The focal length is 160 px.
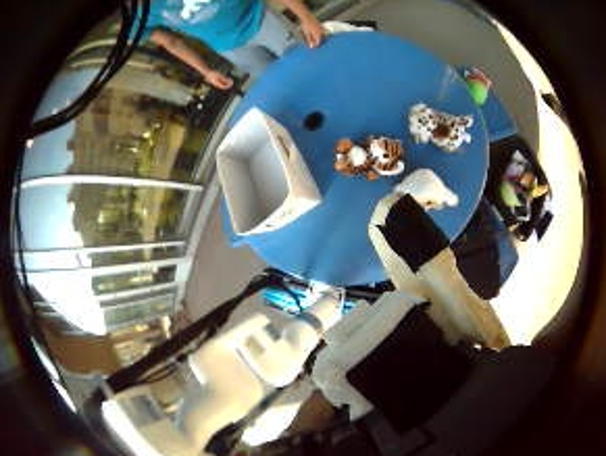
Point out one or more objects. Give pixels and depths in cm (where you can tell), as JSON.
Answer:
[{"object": "bench", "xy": [363, 76]}, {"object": "white container", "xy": [263, 178], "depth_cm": 57.9}]

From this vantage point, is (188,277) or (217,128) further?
(188,277)

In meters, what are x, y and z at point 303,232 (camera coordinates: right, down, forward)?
(0.000, 0.014, 0.518)

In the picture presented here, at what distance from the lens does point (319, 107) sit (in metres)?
0.46

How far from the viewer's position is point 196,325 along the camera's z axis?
0.26 meters

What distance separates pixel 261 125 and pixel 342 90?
30.3 cm

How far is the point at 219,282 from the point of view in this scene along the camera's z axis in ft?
7.16

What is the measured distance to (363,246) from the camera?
0.42 metres

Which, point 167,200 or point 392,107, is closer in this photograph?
point 392,107

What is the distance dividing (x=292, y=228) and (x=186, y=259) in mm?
3012

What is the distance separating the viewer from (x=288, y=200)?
0.35 m

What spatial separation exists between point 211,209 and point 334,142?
2283mm

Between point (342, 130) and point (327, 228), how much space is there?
30.5 centimetres

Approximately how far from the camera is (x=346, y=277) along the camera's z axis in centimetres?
45.0

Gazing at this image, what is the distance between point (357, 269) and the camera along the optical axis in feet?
1.42

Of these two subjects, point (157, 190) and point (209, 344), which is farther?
point (157, 190)

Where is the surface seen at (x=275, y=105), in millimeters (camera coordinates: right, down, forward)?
(-110, -514, 549)

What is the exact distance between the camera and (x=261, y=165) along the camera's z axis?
1.911ft
